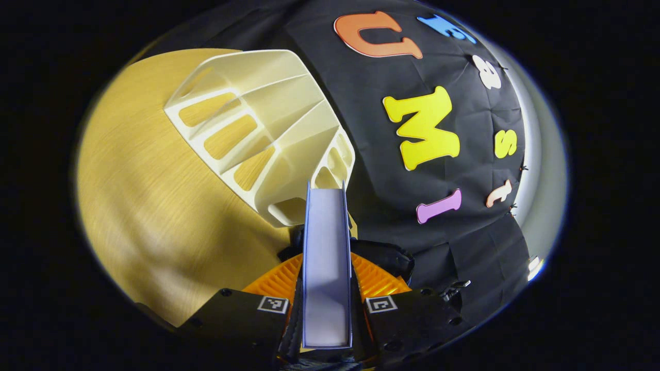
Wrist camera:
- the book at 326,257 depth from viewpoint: 107 millimeters
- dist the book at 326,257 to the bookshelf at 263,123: 372 millimeters
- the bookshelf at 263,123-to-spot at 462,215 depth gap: 333 millimeters
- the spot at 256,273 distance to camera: 229 millimeters
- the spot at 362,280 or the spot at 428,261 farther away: the spot at 428,261
